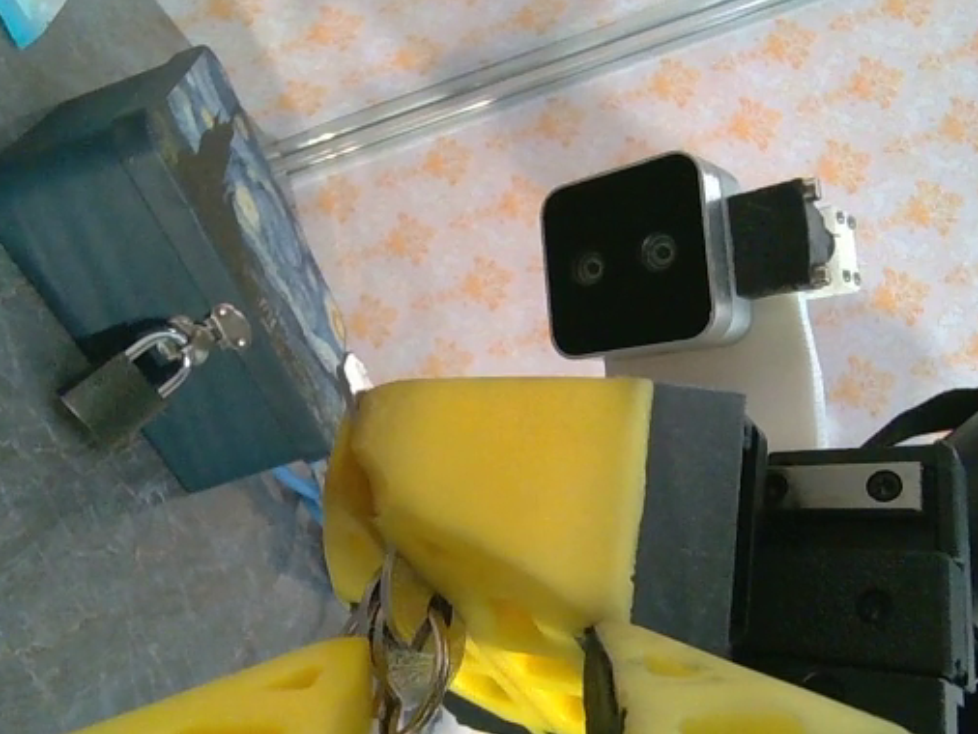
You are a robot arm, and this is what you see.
### How much further along its pointing direction must the tool tip go to reach the level of the padlock @ [116, 396]?
approx. 19.1 centimeters

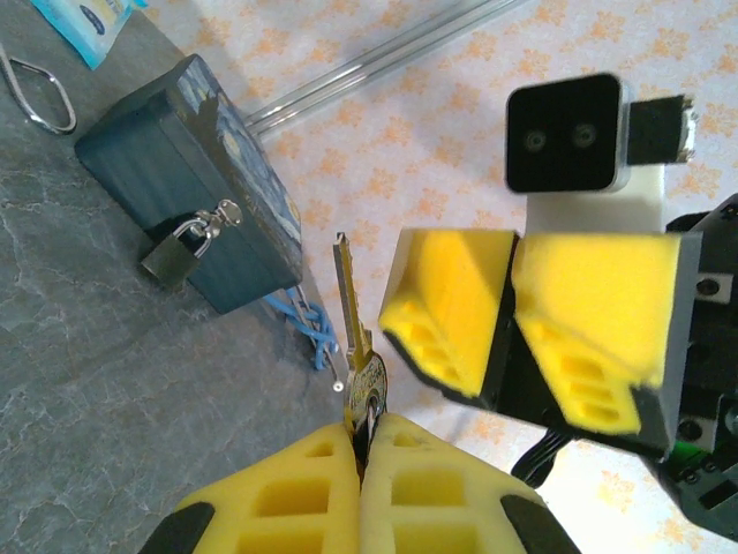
### How much further along its pointing direction must the tool tip go to reach the level of the padlock @ [170, 262]?
approx. 21.1 centimeters

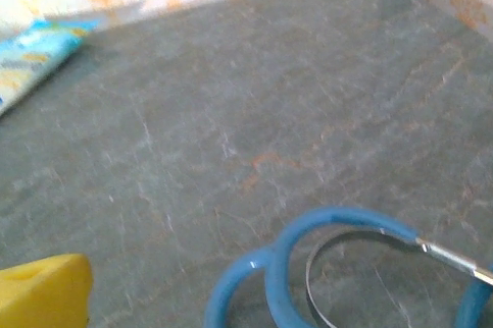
### How much further along its pointing direction must the tool tip go to reach the level of the light blue packet @ [28, 57]?
approx. 27.2 centimeters

